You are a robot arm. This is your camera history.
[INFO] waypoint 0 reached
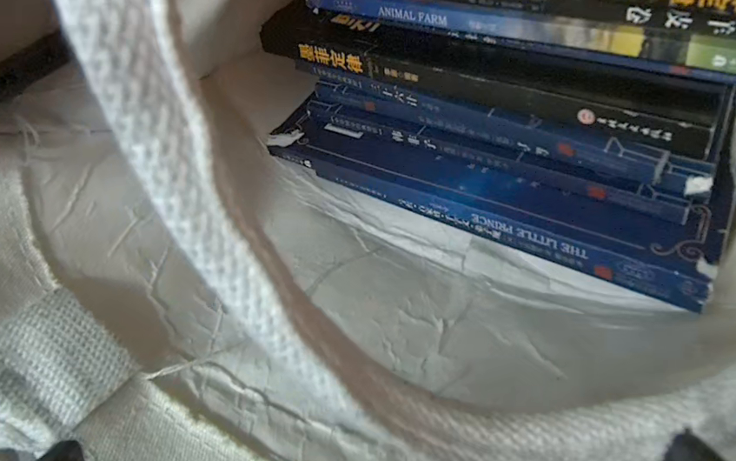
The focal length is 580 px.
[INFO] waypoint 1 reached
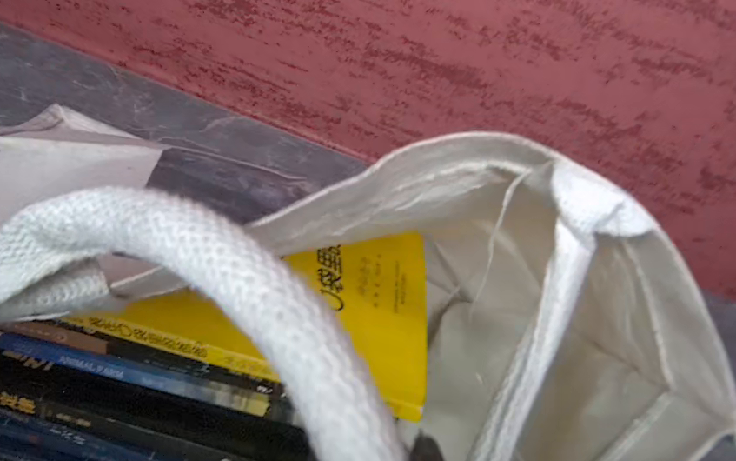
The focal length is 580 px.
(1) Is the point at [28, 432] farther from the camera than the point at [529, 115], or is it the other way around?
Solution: The point at [529, 115].
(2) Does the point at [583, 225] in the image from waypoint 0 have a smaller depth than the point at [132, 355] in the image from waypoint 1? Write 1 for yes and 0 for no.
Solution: 1
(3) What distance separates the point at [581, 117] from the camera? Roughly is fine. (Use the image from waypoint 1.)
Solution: 58 centimetres.
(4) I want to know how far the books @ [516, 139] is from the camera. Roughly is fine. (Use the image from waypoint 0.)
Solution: 24 centimetres.
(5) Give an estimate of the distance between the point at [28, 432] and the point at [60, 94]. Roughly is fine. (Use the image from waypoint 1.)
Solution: 37 centimetres.
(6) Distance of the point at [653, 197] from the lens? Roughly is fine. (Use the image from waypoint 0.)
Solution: 23 centimetres.
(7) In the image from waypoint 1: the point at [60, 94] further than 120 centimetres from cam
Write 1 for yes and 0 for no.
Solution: 0
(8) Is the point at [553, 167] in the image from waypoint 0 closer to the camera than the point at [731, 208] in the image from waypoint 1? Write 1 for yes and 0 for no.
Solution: 1
